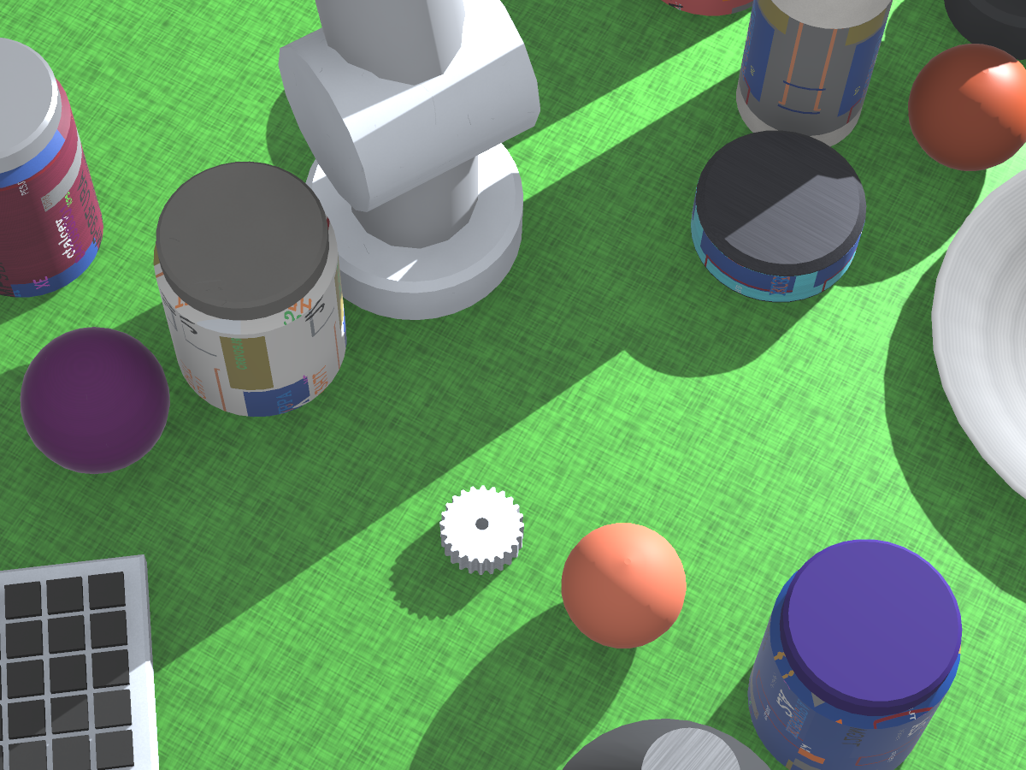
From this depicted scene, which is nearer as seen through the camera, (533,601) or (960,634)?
(960,634)

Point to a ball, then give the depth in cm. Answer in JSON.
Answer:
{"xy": [95, 400], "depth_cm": 97.1}

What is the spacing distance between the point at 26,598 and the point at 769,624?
0.339 metres

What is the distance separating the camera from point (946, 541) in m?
1.018

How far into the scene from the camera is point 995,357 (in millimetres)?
1053

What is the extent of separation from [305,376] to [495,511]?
0.110 meters

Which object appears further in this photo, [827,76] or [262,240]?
[827,76]

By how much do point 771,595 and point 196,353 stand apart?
0.955 ft

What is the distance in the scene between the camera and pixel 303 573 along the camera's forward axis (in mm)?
1004

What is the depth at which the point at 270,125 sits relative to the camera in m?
1.119

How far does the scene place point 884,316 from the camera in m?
1.073

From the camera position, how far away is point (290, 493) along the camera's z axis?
102.3 centimetres

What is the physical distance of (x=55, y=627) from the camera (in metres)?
0.972

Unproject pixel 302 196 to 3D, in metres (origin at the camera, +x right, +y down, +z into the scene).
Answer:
(-0.096, -0.085, 0.971)

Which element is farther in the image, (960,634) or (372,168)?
(372,168)

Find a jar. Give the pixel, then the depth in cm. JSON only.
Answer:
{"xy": [251, 288], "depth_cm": 94.9}

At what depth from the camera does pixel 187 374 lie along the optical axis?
102.9 cm

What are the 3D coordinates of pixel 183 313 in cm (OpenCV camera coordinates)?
(-14.8, -3.2, 96.4)

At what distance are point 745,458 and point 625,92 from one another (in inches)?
8.63
